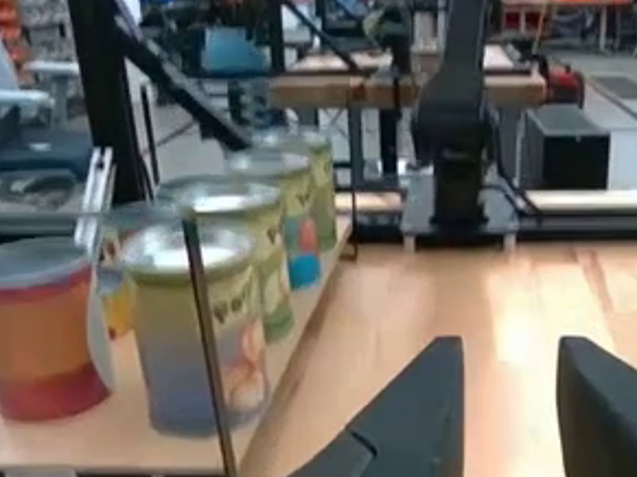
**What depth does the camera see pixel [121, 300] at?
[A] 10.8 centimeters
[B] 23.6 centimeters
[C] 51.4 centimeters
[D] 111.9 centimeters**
C

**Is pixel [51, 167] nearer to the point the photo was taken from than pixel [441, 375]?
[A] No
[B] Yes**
A

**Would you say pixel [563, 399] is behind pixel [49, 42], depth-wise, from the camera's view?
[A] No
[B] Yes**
A

